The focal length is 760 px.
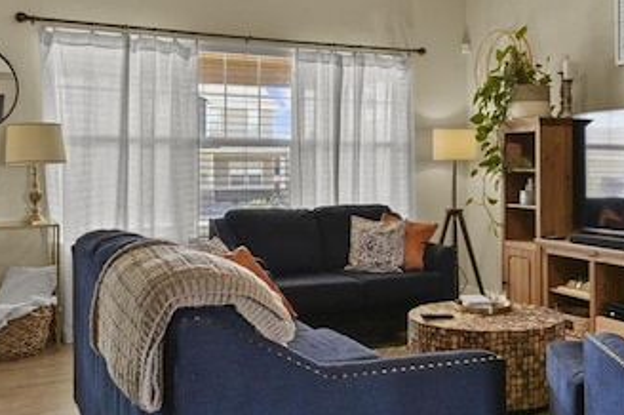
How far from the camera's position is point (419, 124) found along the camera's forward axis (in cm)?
654

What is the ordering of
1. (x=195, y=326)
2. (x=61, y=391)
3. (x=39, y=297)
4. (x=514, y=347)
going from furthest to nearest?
(x=39, y=297)
(x=61, y=391)
(x=514, y=347)
(x=195, y=326)

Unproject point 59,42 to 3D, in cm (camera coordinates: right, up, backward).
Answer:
(-170, 113, -535)

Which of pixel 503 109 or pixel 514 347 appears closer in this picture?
pixel 514 347

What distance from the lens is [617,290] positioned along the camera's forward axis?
4.65 metres

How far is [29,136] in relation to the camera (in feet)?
16.4

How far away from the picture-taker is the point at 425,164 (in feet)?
21.6

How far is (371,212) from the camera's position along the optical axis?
222 inches

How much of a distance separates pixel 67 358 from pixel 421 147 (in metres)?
3.27

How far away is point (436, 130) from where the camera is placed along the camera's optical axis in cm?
608

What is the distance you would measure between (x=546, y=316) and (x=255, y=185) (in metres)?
2.92

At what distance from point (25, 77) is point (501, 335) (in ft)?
12.0

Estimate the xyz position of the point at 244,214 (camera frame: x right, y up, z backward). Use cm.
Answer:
(-45, -4, -535)

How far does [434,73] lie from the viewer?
656 centimetres

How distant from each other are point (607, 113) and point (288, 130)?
2.51 metres

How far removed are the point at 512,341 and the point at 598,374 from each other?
1.32 metres

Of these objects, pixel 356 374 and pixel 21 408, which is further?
pixel 21 408

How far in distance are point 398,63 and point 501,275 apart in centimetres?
198

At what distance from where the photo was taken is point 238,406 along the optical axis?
1.94 metres

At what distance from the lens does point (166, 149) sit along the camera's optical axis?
18.6 ft

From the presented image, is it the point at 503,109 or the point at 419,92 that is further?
the point at 419,92

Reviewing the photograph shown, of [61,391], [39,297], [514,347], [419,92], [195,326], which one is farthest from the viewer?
[419,92]

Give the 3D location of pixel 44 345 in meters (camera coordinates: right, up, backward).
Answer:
(-1.68, -0.87, -5.14)
